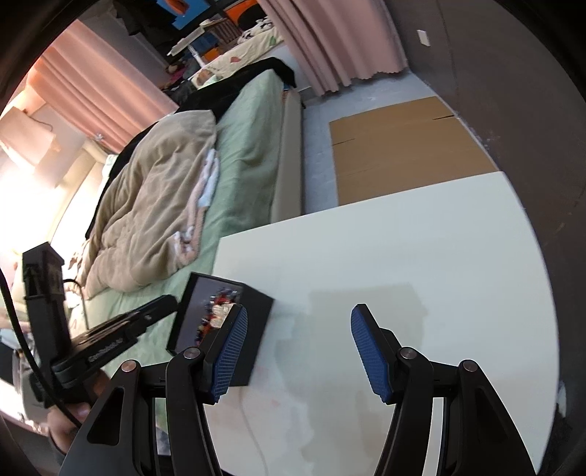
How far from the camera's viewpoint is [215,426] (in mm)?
222

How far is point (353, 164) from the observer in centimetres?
92.4

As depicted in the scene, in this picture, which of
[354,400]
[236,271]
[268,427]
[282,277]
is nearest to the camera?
[354,400]

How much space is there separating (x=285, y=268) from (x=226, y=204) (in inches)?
9.55

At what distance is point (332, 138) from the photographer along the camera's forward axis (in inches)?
42.31

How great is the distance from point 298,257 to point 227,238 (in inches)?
5.88

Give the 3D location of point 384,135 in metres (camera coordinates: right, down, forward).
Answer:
(0.420, -0.552, 0.910)

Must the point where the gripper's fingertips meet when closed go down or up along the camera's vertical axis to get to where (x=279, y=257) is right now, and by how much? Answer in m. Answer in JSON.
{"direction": "up", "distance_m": 0.029}

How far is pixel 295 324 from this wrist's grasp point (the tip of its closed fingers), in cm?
12.4

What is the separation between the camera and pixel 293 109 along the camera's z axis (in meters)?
1.046

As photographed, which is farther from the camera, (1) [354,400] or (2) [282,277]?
(2) [282,277]

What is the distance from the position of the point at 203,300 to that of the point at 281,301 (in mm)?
116

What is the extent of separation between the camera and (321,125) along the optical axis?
1184mm

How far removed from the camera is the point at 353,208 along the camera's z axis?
274 mm

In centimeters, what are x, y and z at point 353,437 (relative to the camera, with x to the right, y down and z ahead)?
(5.5, 17.7, 15.7)

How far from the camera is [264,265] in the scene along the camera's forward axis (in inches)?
11.99

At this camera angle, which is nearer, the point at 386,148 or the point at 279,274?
the point at 279,274

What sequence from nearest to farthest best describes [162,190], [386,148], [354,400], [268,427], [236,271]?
[354,400] < [268,427] < [236,271] < [162,190] < [386,148]

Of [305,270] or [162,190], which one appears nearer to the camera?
[305,270]

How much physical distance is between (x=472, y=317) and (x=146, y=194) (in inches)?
27.86

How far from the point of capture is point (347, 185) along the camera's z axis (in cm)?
89.0

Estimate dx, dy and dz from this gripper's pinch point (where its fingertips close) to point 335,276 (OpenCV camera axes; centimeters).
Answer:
(4.3, -0.9, 11.8)

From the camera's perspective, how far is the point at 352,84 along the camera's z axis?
126.9 centimetres

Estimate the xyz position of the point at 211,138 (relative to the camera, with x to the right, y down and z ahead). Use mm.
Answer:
(-258, -347, 593)

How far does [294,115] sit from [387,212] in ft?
3.355

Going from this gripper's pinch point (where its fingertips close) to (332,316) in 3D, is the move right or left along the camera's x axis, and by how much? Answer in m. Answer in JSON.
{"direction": "right", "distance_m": 0.037}

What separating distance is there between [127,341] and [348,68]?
167.3cm
